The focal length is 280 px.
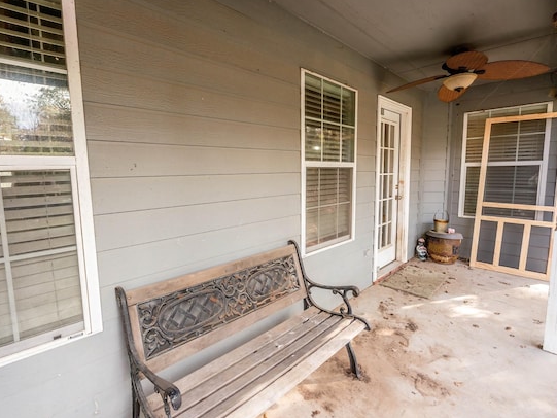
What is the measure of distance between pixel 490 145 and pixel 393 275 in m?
2.39

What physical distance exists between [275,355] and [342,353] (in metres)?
0.86

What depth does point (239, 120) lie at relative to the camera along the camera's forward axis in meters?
1.86

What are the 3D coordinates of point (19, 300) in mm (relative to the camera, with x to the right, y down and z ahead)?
(-1092, 382, 1130)

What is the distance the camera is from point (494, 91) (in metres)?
4.10

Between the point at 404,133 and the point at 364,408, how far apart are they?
3.53 m

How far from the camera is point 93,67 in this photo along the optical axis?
1.23m

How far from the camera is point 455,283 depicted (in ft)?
11.9

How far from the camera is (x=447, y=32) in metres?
2.54

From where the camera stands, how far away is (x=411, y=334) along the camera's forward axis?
8.32 ft

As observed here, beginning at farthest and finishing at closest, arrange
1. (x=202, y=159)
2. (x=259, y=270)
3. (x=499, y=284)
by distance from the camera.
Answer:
(x=499, y=284), (x=259, y=270), (x=202, y=159)

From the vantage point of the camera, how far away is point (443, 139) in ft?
14.9

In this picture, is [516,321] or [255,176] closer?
[255,176]

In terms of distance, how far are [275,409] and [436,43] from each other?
3400 mm

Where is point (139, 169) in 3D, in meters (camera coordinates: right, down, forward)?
(-0.73, -0.21, 1.42)

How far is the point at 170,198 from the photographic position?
155cm

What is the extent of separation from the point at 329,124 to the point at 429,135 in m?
2.75

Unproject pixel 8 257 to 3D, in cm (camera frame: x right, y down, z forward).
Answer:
(-111, 20, 110)

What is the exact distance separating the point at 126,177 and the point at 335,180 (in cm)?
200

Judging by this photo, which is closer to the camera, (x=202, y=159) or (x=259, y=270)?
(x=202, y=159)

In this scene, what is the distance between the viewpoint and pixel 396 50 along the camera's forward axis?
292cm

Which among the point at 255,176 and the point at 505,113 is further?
the point at 505,113

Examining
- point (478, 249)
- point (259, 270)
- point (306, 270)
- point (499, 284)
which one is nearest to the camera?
point (259, 270)
